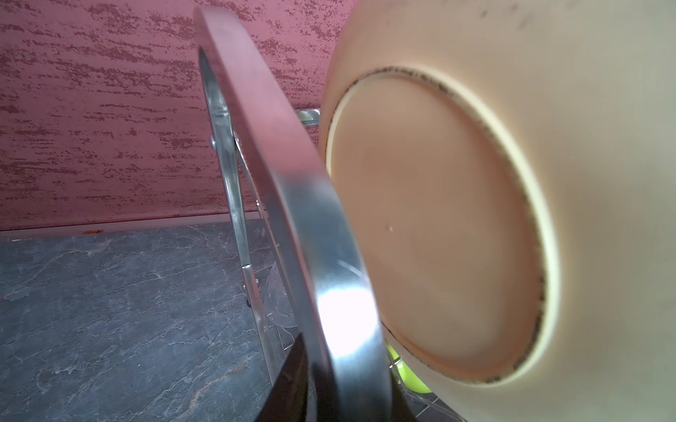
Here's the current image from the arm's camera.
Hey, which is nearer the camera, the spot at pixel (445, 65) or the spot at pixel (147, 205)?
the spot at pixel (445, 65)
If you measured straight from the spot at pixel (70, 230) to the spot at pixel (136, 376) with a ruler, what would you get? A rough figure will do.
11 inches
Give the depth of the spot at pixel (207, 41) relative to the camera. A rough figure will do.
3 inches
